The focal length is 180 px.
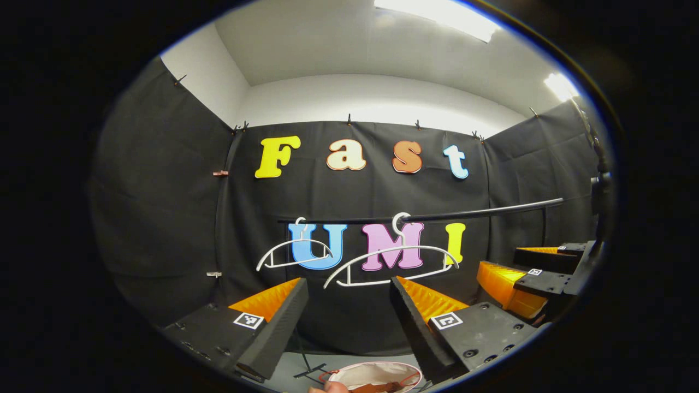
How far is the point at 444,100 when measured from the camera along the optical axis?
1.377 m

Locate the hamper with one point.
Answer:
[377,375]

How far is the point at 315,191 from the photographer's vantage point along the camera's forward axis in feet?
3.155

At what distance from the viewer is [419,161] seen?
0.986 m

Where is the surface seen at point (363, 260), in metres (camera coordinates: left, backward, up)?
(-0.081, -0.844, -0.355)

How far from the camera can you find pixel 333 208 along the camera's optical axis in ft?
3.092

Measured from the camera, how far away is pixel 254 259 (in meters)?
0.843

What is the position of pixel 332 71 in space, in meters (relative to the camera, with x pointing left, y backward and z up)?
(0.190, -1.608, 1.809)

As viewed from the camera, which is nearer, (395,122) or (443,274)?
(443,274)

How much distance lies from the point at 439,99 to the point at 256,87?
2.229m

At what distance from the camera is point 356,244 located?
2.862 ft

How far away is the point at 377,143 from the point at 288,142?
576mm

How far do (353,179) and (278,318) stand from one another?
3.061 feet

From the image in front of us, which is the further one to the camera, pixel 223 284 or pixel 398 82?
pixel 398 82

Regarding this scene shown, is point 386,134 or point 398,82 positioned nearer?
point 386,134

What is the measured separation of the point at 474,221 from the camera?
88.6 cm

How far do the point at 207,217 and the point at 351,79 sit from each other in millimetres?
2028

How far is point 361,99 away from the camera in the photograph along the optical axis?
1461 mm
